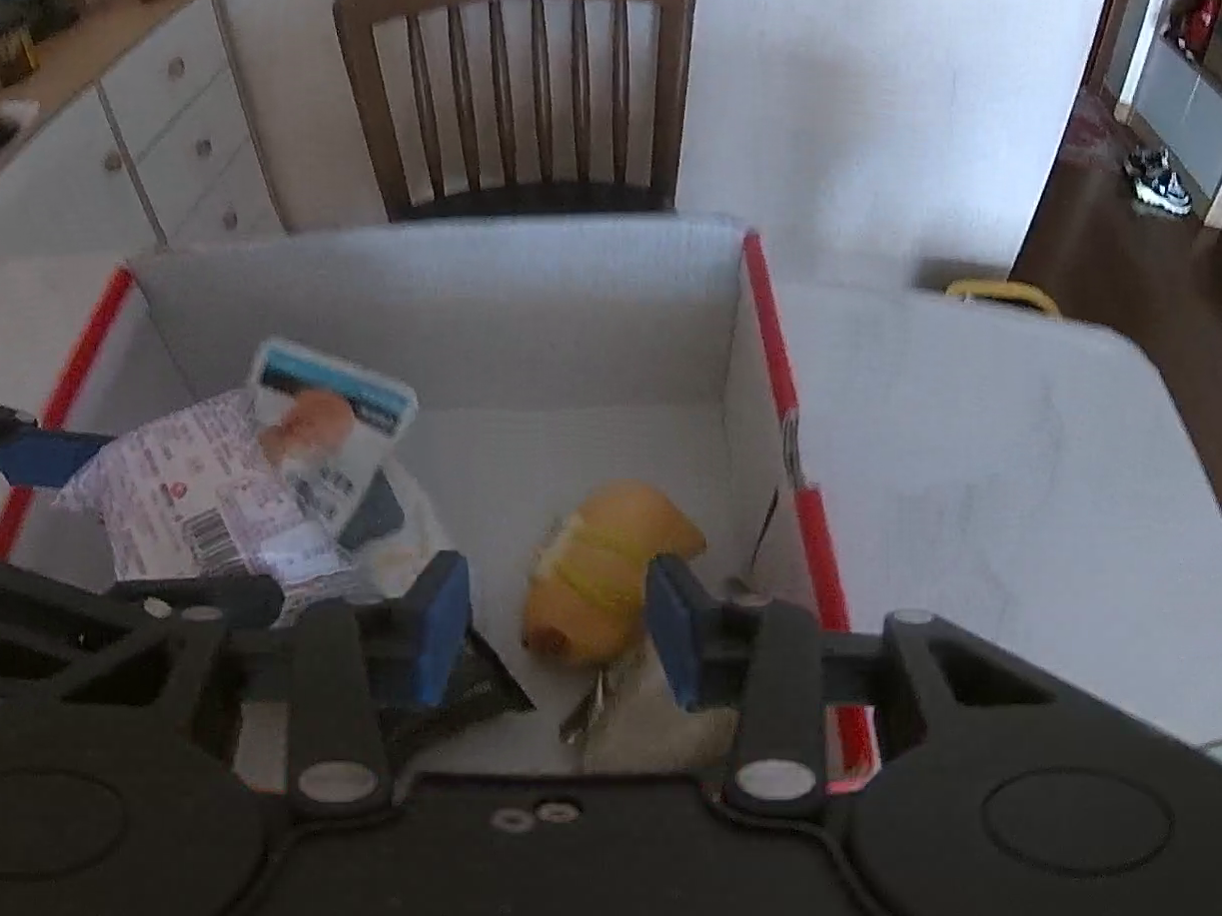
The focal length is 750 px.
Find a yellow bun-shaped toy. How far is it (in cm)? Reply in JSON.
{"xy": [606, 569], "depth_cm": 26.5}
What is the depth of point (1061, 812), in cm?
4.5
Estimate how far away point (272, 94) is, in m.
1.056
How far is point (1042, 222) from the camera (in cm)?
169.5
